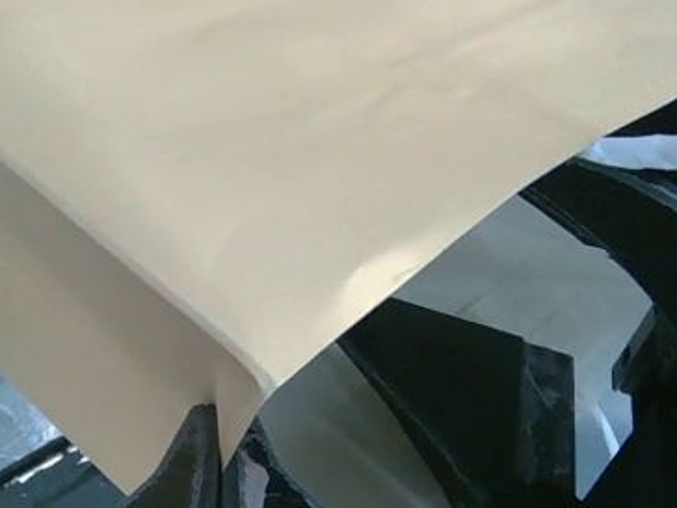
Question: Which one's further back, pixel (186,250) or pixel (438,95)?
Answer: pixel (438,95)

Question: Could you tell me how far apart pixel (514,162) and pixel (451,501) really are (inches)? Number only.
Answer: 4.2

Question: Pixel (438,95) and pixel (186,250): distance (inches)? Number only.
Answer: 2.3

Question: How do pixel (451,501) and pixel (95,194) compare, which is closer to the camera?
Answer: pixel (95,194)

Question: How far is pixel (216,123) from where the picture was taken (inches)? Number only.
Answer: 5.8

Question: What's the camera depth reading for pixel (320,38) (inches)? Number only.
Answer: 6.5

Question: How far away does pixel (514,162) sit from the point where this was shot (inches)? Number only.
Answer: 5.8

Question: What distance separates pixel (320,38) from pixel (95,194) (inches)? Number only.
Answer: 2.4

